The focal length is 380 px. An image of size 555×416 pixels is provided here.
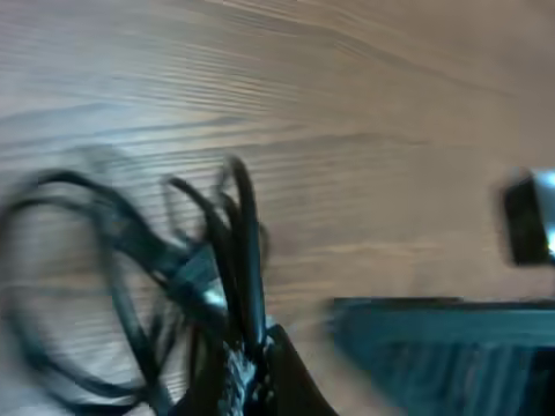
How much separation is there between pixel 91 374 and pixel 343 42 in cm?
37.8

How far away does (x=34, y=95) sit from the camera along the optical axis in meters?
0.237

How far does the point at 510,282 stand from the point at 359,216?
33.6 cm

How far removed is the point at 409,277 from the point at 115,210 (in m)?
0.337

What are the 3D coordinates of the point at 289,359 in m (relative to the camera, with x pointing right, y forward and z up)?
(0.002, 0.071, -0.029)

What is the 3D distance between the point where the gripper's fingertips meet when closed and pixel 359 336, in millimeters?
35

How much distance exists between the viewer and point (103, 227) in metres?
0.260

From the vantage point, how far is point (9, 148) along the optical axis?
0.229 metres

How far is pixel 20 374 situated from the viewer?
0.230m

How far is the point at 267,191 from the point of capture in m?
0.338

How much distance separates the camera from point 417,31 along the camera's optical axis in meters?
0.465

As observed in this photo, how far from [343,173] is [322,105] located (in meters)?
0.072

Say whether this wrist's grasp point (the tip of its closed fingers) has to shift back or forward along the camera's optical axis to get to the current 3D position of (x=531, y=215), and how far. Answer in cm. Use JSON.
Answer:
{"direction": "forward", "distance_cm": 7.3}

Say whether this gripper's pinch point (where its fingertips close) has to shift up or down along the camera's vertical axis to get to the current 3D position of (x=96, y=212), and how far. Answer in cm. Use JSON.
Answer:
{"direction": "up", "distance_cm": 3.1}

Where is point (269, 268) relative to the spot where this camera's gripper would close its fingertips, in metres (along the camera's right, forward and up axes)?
(-0.002, 0.243, -0.021)

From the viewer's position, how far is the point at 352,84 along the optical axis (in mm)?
399

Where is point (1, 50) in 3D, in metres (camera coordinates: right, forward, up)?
(-0.174, 0.228, 0.100)

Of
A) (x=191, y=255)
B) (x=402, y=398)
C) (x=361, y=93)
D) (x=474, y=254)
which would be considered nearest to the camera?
(x=402, y=398)

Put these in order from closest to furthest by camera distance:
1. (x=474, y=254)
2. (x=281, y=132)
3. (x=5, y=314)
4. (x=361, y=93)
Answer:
(x=5, y=314) < (x=281, y=132) < (x=361, y=93) < (x=474, y=254)

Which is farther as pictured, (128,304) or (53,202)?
(128,304)

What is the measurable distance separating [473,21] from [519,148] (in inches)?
8.29

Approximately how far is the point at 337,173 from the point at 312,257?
8.9 centimetres

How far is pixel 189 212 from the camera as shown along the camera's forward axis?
29.6cm

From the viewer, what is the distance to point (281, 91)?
0.349 metres

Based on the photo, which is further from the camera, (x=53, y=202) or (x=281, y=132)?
(x=281, y=132)

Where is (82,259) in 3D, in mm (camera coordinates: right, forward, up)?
(-134, 252, -35)

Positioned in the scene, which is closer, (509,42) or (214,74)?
(214,74)
